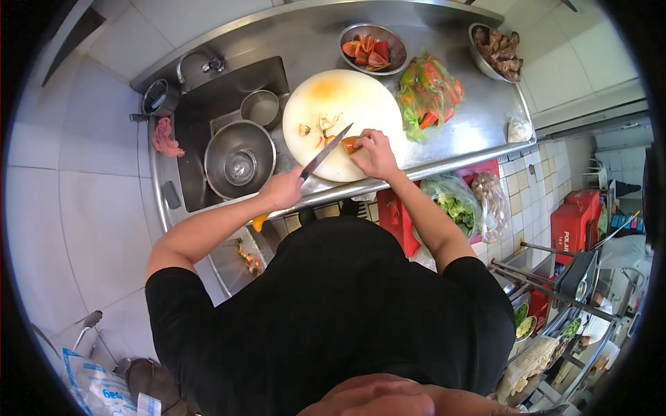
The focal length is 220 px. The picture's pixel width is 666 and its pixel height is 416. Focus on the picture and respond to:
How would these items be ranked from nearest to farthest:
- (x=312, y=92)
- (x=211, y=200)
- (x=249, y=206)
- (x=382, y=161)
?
(x=249, y=206) < (x=382, y=161) < (x=312, y=92) < (x=211, y=200)

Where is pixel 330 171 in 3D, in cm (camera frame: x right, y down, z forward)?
(-1.0, -7.3, 60.9)

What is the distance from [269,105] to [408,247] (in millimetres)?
972

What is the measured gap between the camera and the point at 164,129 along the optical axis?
2.105 ft

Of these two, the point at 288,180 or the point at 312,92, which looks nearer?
the point at 288,180

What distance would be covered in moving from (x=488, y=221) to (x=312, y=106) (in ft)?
2.633

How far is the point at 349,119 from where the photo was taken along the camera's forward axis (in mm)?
622

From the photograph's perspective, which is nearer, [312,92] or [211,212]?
[211,212]

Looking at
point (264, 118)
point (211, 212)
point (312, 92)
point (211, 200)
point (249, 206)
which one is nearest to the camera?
point (211, 212)

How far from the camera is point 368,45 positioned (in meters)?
0.657

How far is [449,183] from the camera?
33.44 inches

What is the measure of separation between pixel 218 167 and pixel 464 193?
45.37 inches

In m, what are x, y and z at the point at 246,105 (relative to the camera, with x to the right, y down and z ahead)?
(-0.443, -0.467, 0.959)

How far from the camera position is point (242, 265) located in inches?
47.16

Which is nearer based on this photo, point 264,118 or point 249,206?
point 249,206

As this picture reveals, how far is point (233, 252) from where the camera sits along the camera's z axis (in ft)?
3.784

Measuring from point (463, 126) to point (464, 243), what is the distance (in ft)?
1.901

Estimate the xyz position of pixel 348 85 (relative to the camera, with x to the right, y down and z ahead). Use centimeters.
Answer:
(4.8, -35.2, 61.3)

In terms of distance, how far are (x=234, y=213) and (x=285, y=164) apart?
664 millimetres

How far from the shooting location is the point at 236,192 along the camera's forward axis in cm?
99.1

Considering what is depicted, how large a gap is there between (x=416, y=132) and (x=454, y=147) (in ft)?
0.652

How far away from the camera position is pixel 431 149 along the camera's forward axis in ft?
2.328

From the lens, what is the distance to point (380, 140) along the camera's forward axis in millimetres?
539
